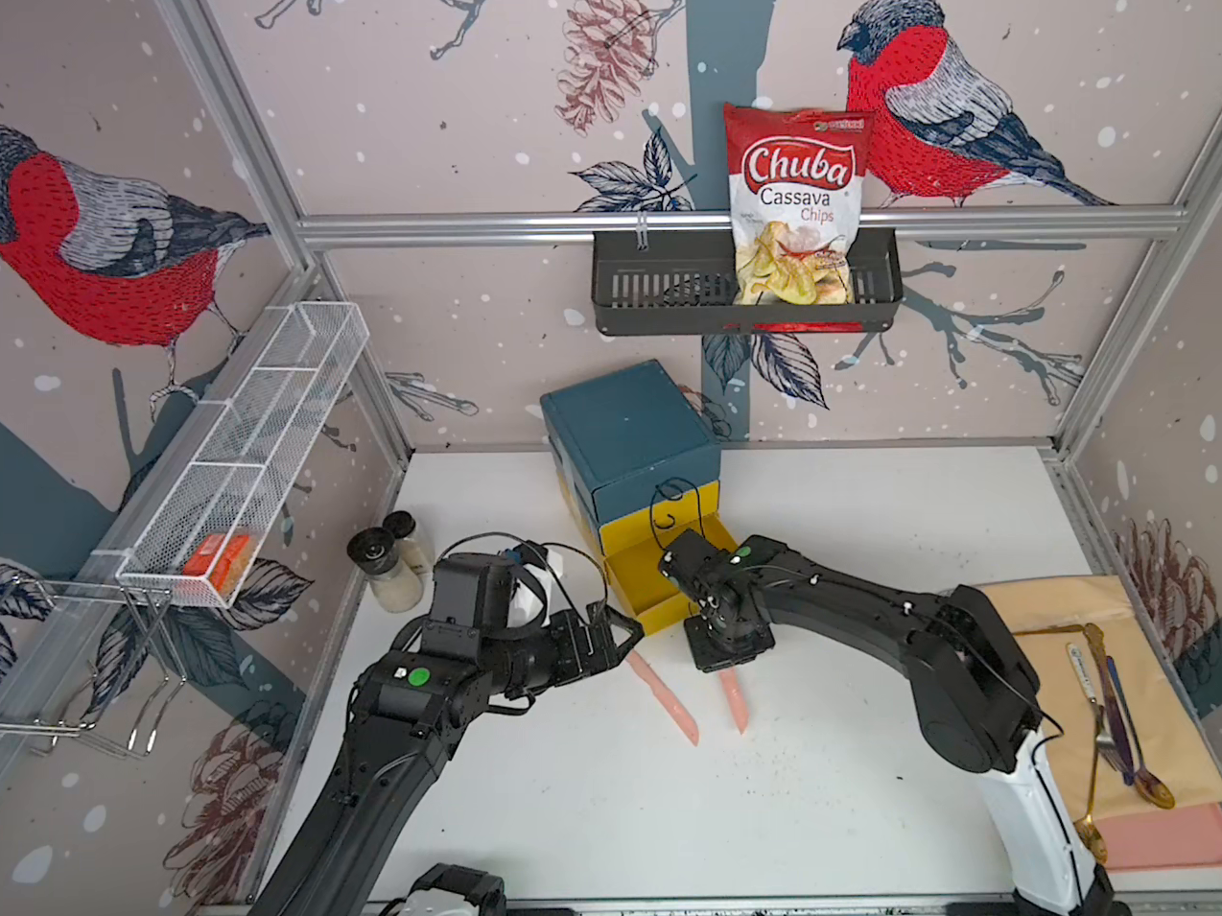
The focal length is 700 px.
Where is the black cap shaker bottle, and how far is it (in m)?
(374, 550), 0.949 m
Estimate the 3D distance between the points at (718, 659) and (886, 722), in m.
0.25
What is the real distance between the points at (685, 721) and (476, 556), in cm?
41.7
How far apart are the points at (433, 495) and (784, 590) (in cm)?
74.4
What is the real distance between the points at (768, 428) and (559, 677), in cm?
71.8
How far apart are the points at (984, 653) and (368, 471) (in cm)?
102.4
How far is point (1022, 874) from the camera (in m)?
0.65
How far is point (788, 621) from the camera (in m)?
0.66
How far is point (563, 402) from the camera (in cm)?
98.7
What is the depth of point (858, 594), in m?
0.61
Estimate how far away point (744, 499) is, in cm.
115.9
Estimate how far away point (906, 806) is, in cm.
84.9
